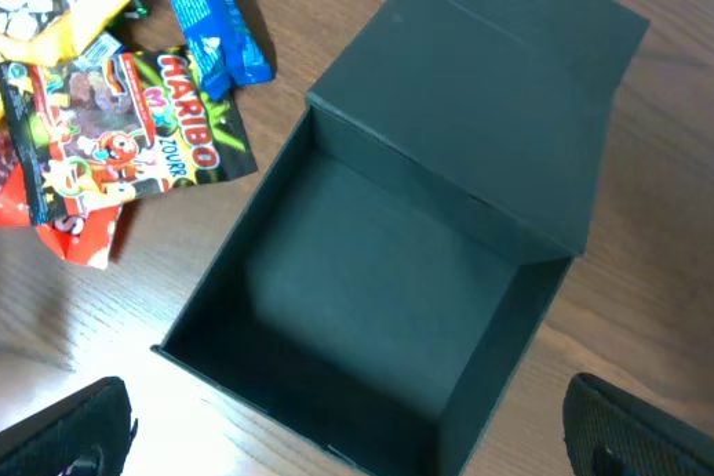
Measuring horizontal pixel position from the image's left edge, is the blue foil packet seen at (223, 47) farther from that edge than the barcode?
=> Yes.
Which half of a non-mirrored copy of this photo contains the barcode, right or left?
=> Left.
